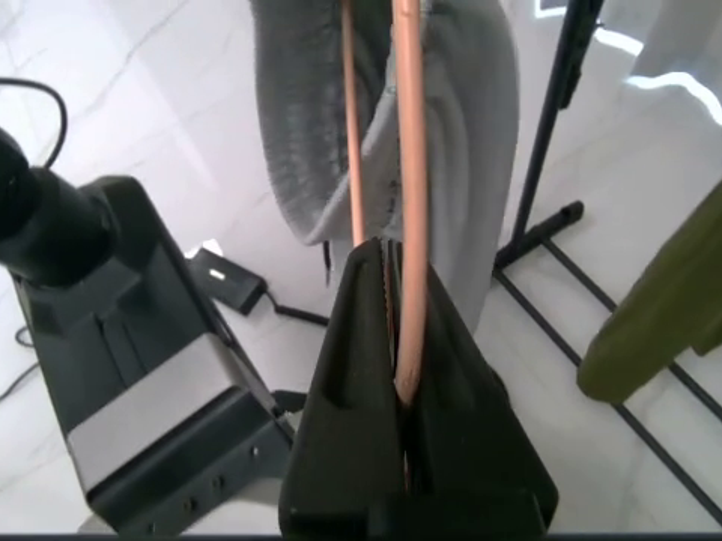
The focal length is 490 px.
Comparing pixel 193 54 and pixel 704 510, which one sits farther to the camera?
pixel 193 54

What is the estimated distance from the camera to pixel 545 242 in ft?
3.805

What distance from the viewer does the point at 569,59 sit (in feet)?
2.237

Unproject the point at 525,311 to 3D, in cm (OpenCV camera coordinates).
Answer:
(36.8, 9.2, 109.5)

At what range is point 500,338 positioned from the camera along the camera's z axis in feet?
3.525

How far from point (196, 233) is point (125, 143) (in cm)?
44.6

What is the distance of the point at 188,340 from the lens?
38.0 centimetres

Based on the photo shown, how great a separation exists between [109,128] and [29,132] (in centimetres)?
28.1

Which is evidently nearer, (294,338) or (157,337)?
(157,337)

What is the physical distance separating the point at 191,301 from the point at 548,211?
1030 mm

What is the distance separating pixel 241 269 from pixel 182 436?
0.860 m

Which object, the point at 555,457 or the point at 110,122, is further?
the point at 110,122

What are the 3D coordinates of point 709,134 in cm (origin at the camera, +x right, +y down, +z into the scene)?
(89.2, -34.9, 125.3)

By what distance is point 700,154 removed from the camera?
1.229 m

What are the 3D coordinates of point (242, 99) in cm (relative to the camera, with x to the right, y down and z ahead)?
(-36.9, -53.4, 149.7)

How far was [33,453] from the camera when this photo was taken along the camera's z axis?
104.5 cm

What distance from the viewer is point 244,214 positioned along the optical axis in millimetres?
1296

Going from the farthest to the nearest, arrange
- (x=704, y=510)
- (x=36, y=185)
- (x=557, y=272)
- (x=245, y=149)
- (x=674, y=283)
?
(x=245, y=149), (x=557, y=272), (x=704, y=510), (x=674, y=283), (x=36, y=185)

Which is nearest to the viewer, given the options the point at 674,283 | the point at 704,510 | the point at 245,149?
the point at 674,283

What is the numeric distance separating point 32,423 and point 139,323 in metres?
0.940

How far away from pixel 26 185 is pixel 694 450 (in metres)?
1.127

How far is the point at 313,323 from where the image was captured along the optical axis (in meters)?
1.140

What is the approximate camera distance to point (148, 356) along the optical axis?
38.1 cm
